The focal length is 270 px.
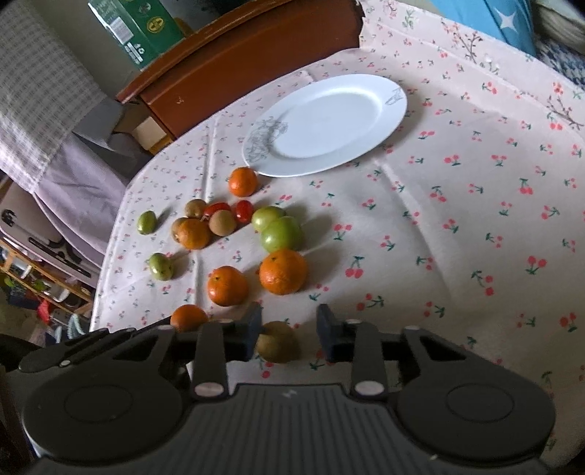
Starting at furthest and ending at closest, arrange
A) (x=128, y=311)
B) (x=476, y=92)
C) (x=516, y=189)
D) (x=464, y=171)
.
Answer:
(x=128, y=311)
(x=476, y=92)
(x=464, y=171)
(x=516, y=189)

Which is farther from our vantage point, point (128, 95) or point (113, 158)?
point (113, 158)

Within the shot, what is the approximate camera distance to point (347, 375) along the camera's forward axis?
144 millimetres

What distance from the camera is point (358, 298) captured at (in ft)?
0.56

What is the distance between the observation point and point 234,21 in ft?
1.06

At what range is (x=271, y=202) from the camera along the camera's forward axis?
0.26 meters

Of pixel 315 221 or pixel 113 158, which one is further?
pixel 113 158

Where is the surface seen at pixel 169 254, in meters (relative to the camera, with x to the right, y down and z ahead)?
(-0.140, 0.010, 0.297)

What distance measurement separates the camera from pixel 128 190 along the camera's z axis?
1.618 ft

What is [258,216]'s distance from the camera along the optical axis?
230mm

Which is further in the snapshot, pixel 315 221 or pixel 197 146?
pixel 197 146

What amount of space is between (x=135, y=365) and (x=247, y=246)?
0.612 feet

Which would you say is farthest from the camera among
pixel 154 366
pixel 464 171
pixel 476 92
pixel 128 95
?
pixel 128 95

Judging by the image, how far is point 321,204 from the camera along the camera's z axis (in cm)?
22.7

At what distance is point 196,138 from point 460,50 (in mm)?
437

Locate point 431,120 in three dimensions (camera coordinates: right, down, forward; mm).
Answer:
(143, -125, 225)

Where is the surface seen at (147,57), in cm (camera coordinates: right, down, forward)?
(-24.9, -33.2, 34.7)

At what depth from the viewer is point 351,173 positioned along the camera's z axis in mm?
234

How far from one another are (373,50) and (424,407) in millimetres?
493

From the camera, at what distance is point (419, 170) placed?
0.659ft

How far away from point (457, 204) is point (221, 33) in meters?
0.43

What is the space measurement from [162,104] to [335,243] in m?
0.45

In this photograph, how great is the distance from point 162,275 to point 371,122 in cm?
27.1
